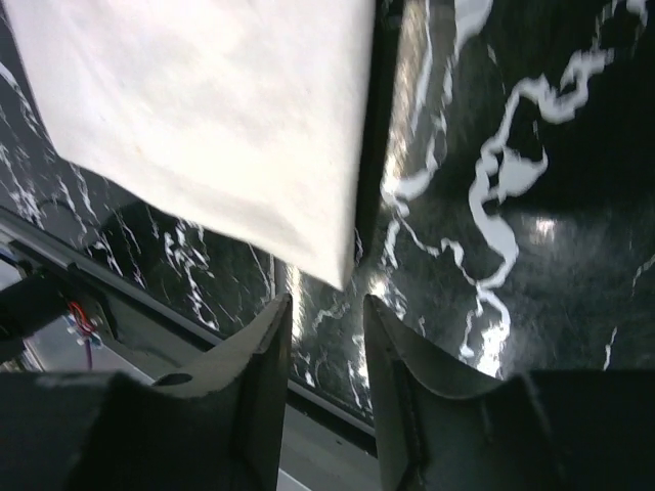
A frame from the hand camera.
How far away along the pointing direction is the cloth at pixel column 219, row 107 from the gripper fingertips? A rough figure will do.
93 mm
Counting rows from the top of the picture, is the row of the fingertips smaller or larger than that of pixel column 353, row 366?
Smaller
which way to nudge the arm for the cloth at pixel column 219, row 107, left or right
Left
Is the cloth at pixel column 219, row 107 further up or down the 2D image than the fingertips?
Up
